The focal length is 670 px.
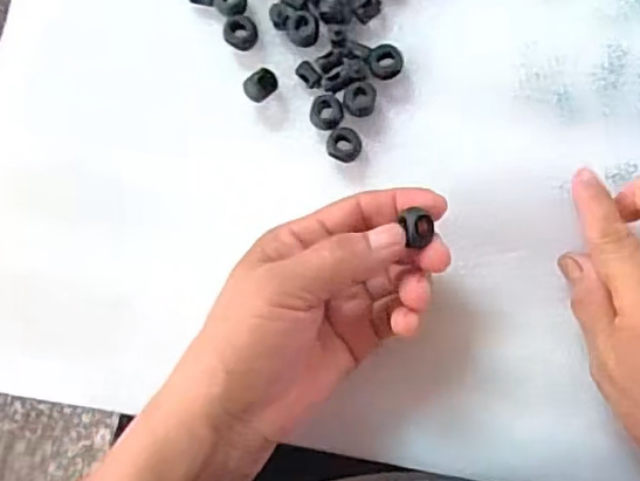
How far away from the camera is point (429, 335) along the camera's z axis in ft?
1.096

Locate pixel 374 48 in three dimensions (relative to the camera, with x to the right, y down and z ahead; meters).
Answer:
(0.029, -0.100, 0.352)

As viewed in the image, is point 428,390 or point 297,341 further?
point 428,390

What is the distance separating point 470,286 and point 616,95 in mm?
125

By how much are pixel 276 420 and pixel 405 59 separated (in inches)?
7.66

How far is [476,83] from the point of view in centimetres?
34.7

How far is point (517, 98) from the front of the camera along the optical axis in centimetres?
34.2

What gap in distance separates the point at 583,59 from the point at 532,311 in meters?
0.134

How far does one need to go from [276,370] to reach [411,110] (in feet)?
0.509

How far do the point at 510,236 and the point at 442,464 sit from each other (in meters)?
0.119

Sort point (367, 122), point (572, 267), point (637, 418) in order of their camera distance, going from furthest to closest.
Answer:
point (367, 122)
point (572, 267)
point (637, 418)

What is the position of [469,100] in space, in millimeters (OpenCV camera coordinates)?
(79, -73, 347)

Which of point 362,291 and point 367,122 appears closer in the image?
point 362,291

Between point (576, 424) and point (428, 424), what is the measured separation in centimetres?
7.4

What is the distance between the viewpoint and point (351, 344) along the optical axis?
1.025ft

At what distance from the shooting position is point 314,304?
11.01 inches

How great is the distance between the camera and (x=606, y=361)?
0.287 metres

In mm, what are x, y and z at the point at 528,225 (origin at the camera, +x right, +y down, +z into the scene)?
(106, -8, 333)

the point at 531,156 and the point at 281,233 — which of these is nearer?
the point at 281,233

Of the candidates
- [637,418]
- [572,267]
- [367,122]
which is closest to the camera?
[637,418]

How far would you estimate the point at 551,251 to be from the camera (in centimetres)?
32.8

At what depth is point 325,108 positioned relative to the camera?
34.9 centimetres

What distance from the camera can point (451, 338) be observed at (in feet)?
1.096
